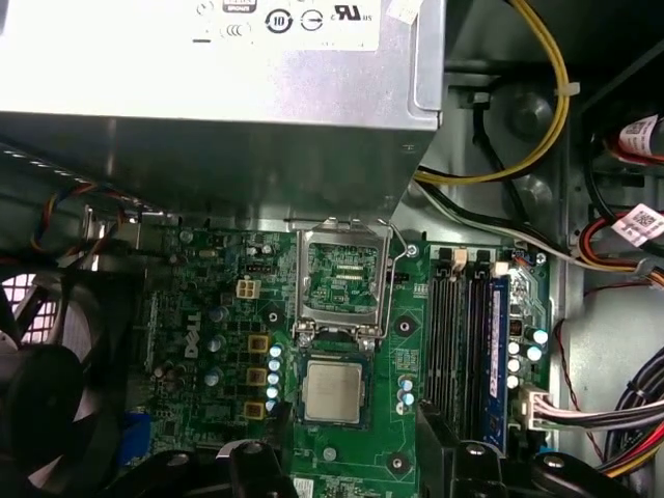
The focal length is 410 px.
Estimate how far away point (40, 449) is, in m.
0.140
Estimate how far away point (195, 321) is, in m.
0.240
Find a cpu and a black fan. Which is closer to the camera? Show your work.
Cpu: pixel (334, 392), depth ≈ 22.7 cm
Black fan: pixel (42, 394), depth ≈ 13.8 cm
Comparison: 13.8 < 22.7
Answer: black fan
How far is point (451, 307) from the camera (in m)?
0.229
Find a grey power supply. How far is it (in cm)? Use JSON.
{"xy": [209, 115], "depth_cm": 10.2}
